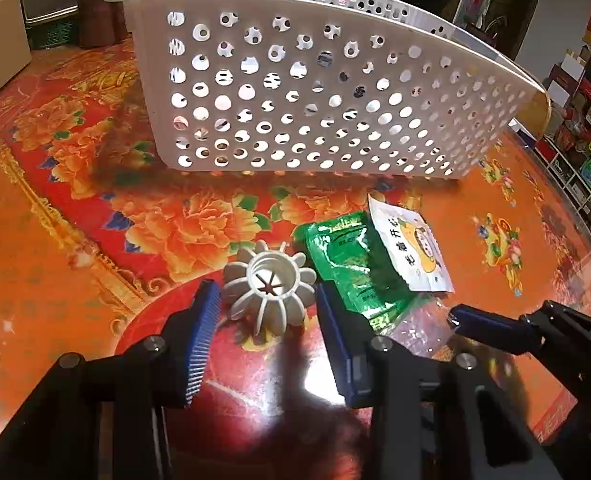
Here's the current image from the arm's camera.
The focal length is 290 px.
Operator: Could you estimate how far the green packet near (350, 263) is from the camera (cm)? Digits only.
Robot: 16.1
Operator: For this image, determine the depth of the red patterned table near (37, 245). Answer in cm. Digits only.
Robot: 13.3
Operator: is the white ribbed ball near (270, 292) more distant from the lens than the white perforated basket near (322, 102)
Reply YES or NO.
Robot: NO
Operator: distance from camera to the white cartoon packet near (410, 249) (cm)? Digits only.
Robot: 16.2
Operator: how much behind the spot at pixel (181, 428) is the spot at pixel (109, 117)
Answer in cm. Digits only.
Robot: 10.3
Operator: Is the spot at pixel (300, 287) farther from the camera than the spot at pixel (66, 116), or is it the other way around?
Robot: spot at pixel (66, 116)
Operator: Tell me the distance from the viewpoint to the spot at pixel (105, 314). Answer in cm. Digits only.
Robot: 12.7
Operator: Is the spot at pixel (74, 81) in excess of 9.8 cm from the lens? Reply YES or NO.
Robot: YES
